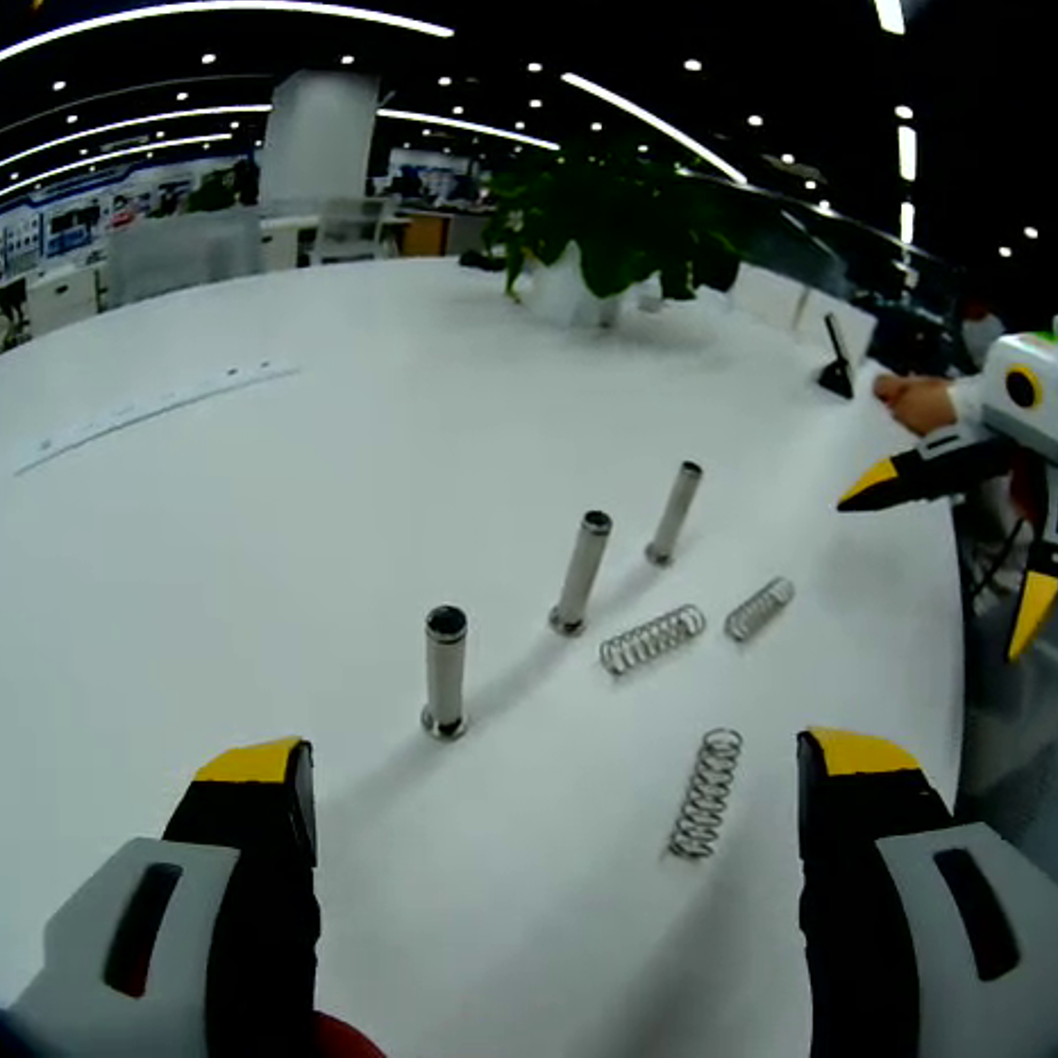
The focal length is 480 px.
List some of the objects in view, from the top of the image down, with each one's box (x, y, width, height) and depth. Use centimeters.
1. green potted plant: [486, 148, 254, 179], 52.6 cm
2. green potted plant: [186, 168, 50, 45], 180.1 cm
3. gray mesh chair: [311, 200, 80, 66], 246.9 cm
4. black phone stand: [817, 313, 37, 87], 75.4 cm
5. metal spring: [724, 577, 71, 66], 23.7 cm
6. metal spring: [599, 604, 107, 73], 20.1 cm
7. metal spring: [667, 729, 75, 131], 13.9 cm

